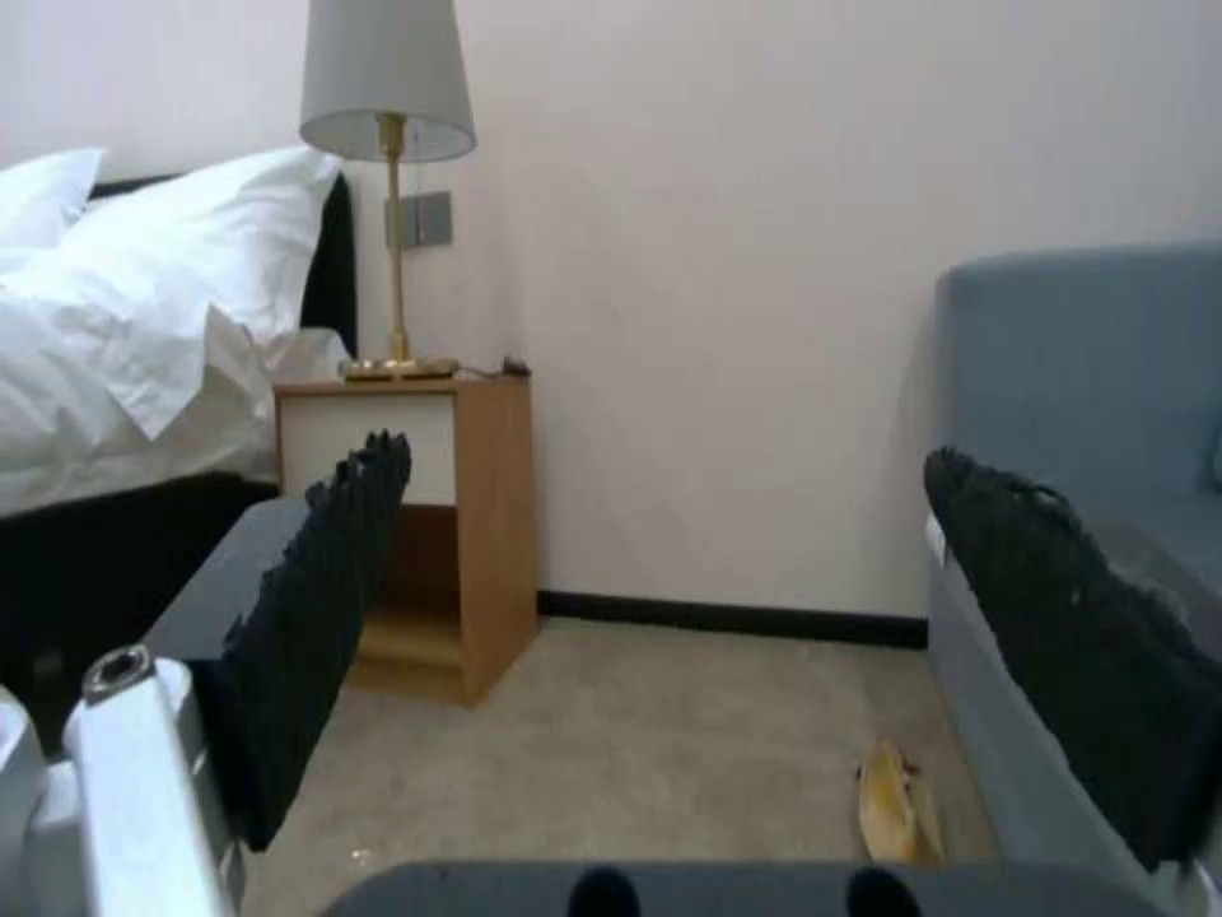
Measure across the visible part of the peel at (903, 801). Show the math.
True span ~ 10.2 cm
Edge pixels: (857, 811), (932, 796)
Span in the image = sqrt((932 - 857)**2 + (811 - 796)**2) = 76 px
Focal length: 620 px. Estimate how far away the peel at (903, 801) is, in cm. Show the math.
Distance = focal length * true span / span in the image = 620 * 10.2 / 76 = 83.2 cm
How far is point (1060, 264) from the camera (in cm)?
100.5
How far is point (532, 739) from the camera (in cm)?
100.5
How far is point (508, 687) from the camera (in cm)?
115.9
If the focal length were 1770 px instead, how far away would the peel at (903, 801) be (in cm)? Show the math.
Distance = focal length * true span / span in the image = 1770 * 10.2 / 76 = 237.6 cm
